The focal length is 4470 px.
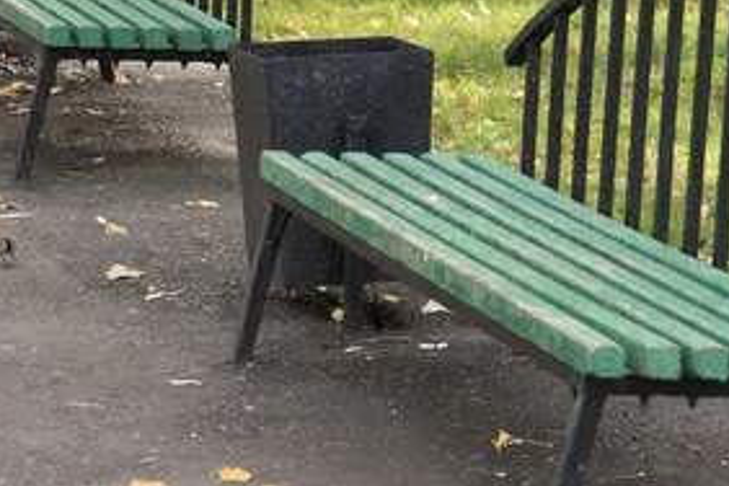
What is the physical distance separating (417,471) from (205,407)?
804mm

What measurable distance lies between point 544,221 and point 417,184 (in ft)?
1.62

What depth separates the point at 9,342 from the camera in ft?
34.1

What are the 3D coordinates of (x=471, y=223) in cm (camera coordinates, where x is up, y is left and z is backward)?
(4, -22, -921)

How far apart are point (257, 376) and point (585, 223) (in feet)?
3.19

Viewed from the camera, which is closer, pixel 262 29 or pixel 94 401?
pixel 94 401

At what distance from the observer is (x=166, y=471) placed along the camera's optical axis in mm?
8898

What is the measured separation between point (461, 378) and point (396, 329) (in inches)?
26.7

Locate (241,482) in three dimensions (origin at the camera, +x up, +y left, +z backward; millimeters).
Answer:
(-471, 242, -8803)

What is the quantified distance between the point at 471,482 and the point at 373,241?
58 centimetres

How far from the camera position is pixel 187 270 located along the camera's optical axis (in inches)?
454

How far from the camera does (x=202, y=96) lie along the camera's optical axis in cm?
1540

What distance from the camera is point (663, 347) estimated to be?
758 centimetres

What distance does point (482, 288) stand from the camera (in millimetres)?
8308

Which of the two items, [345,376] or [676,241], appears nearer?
[345,376]

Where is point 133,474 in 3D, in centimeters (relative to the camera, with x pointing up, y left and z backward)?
(-46, 46, -887)

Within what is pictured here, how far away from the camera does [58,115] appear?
577 inches

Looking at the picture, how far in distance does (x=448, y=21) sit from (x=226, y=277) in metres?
5.93

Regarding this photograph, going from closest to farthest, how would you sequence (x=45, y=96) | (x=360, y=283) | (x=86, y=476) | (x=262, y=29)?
(x=86, y=476), (x=360, y=283), (x=45, y=96), (x=262, y=29)

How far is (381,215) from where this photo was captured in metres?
9.17

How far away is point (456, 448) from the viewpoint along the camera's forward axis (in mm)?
9237

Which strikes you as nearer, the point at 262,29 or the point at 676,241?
the point at 676,241

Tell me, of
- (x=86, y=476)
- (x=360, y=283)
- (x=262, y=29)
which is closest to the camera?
(x=86, y=476)
